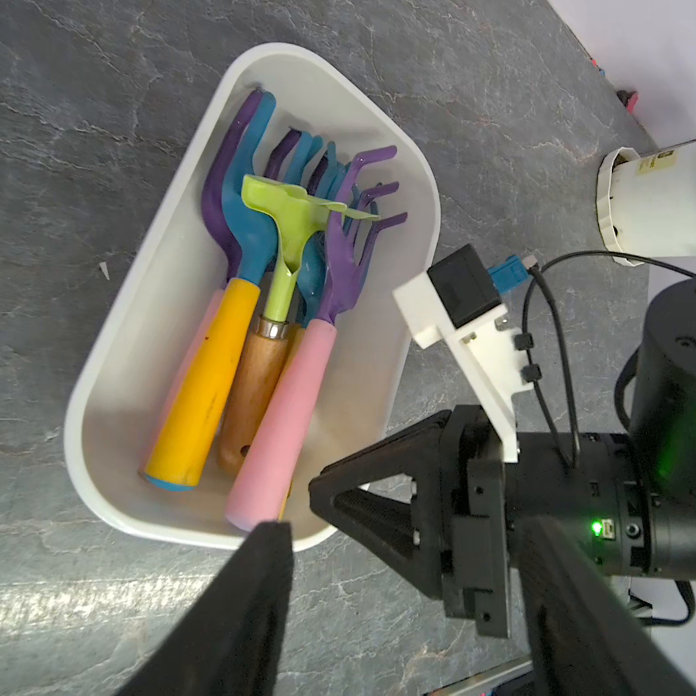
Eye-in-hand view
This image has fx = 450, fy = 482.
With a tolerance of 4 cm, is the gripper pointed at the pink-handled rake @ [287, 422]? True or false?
False.
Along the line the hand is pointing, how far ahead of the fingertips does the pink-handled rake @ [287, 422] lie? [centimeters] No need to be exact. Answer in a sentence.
In the pointing direction, the distance still to close between the jaws and the pink-handled rake @ [287, 422] is 12 cm.
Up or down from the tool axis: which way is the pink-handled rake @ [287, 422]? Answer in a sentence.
In the gripper's frame, pointing straight at the pink-handled rake @ [287, 422] requires the gripper to move down.
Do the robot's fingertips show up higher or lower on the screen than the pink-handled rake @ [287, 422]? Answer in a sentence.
The robot's fingertips are lower in the frame.
